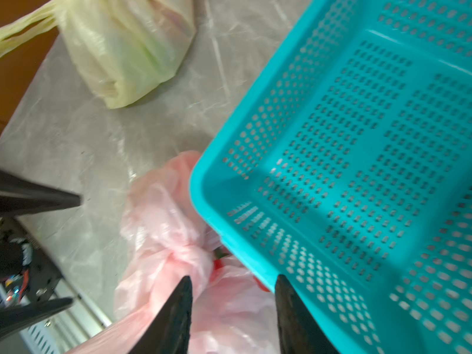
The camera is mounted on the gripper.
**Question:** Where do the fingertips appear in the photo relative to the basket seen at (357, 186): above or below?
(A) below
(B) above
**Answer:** A

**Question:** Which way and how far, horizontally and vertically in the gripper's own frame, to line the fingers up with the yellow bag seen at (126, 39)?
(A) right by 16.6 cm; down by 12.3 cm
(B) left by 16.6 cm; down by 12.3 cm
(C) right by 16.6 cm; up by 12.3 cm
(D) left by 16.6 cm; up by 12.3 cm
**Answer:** D

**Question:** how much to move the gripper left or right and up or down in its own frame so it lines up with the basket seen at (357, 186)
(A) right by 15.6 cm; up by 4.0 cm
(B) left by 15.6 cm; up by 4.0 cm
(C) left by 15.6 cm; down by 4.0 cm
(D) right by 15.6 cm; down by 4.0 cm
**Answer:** D

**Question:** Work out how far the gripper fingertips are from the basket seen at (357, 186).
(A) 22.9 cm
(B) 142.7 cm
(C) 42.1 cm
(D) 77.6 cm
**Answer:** A

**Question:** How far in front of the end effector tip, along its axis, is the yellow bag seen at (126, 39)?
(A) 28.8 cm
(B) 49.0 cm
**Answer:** A

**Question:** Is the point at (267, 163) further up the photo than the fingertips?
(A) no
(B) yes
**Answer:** B

